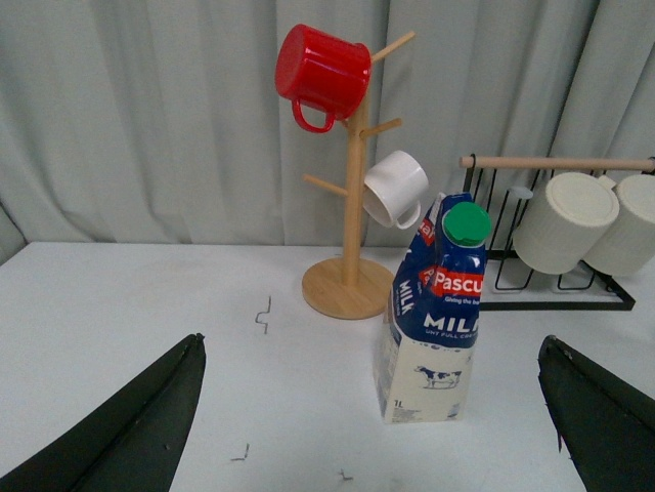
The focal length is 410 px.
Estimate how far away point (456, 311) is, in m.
0.287
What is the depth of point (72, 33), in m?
0.444
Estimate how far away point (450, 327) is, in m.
0.294
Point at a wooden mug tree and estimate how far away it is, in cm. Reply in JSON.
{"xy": [346, 287], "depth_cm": 53.4}
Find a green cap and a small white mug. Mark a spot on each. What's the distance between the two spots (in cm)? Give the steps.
Green cap: pixel (467, 222), depth: about 27.8 cm
Small white mug: pixel (567, 217), depth: about 41.9 cm
Offset in the image plane: about 15.3 cm
Depth offset = 41.9 - 27.8 = 14.1 cm
Distance = sqrt(offset in the image plane^2 + depth offset^2) = sqrt(15.3^2 + 14.1^2) = 20.8 cm
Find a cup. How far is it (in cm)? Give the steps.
Position in the image: (396, 181)
Opposite edges: (371, 216), (420, 167)
Apparent span = sqrt((420 - 371)^2 + (216 - 167)^2) = 69 px
True span: about 8.2 cm
Distance = focal length * true span / apparent span = 410 * 8.2 / 69 = 48.7 cm
